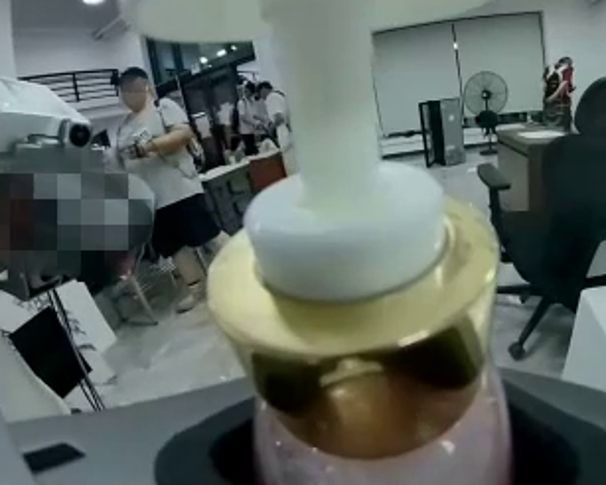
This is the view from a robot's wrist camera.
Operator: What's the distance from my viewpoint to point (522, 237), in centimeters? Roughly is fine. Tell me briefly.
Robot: From the viewpoint of this photo, point (522, 237) is 95 centimeters away.
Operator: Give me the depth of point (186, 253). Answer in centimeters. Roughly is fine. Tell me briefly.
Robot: Relative to the camera, point (186, 253) sits at a depth of 217 centimeters.
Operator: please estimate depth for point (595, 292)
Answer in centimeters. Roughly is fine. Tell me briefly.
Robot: Relative to the camera, point (595, 292) sits at a depth of 47 centimeters.
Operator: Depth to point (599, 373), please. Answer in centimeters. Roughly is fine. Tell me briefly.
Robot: The z-distance from the camera to point (599, 373) is 40 centimeters.
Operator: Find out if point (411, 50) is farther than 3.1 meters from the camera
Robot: Yes
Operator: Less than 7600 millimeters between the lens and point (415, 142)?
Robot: Yes
